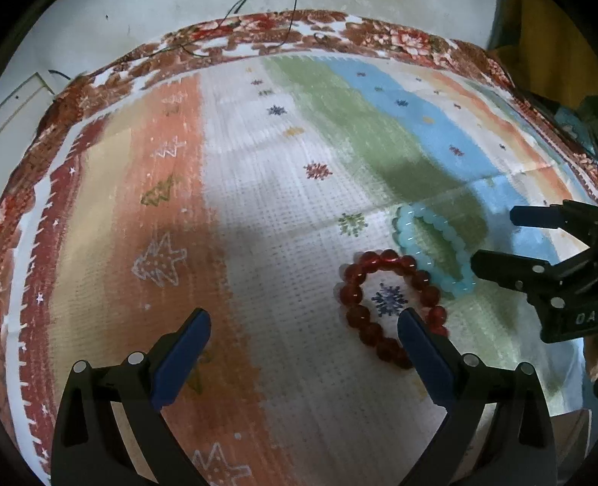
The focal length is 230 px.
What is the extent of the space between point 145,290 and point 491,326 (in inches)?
9.50

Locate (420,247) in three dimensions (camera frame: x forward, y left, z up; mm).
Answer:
(149, -85, -3)

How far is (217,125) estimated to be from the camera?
22.0cm

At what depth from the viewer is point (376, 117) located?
0.795 ft

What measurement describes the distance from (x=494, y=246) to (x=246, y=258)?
8.10 inches

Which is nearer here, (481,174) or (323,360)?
(323,360)

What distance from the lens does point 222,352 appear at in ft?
0.368

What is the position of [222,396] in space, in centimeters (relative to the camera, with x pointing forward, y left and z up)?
(9.9, 4.1, -8.0)

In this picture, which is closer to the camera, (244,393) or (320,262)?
(244,393)

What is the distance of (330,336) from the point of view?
11.9cm

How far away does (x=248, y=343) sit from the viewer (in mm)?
116

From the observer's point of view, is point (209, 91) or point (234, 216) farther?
point (209, 91)

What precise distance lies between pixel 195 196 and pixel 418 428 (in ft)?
0.713

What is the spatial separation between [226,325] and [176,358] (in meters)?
0.049

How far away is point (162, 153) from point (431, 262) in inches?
10.16

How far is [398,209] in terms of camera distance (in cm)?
16.6

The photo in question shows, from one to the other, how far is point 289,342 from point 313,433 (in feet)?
0.174

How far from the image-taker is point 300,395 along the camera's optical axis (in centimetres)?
10.1

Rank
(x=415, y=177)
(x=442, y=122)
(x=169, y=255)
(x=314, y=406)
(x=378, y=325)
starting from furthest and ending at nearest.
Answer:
(x=442, y=122), (x=415, y=177), (x=169, y=255), (x=378, y=325), (x=314, y=406)

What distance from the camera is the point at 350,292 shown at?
0.424 ft

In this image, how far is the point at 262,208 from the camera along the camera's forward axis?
0.162 metres

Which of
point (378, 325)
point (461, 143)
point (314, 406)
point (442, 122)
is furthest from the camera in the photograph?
point (442, 122)

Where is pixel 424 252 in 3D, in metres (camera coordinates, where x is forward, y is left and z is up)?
(0.147, -0.087, -0.006)
